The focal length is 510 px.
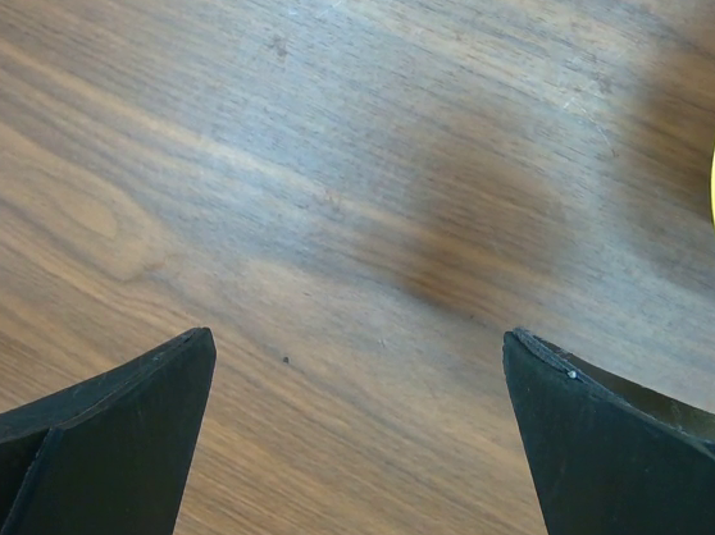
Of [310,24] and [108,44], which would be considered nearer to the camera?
[310,24]

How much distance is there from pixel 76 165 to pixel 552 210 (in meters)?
0.214

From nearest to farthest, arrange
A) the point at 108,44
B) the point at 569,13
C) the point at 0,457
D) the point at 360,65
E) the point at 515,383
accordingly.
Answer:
the point at 0,457 < the point at 515,383 < the point at 569,13 < the point at 360,65 < the point at 108,44

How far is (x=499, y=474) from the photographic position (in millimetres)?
226

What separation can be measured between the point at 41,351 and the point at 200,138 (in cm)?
15.6

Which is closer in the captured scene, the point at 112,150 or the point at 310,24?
the point at 310,24

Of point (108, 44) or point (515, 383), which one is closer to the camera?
point (515, 383)

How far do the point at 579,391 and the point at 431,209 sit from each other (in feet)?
0.383

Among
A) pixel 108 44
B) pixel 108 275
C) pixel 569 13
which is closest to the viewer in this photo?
pixel 569 13

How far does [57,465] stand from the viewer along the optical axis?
0.243 ft

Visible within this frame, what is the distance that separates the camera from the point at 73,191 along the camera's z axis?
0.792 feet

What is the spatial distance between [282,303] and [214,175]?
64 mm

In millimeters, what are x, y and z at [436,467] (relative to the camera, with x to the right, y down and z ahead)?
(37, 94, 233)

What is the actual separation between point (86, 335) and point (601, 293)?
0.249 metres

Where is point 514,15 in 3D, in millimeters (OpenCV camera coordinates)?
(55, -89, 178)

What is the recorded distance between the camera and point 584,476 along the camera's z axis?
3.74 inches

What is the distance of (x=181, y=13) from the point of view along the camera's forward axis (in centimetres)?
20.6

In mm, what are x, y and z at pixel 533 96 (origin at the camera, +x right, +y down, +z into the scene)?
(64, -62, 183)

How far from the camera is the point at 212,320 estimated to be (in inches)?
9.51

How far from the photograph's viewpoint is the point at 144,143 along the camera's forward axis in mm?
226

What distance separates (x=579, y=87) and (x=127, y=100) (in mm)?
186

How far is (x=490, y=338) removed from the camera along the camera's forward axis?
21.1 cm

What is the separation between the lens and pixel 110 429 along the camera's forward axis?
0.295ft
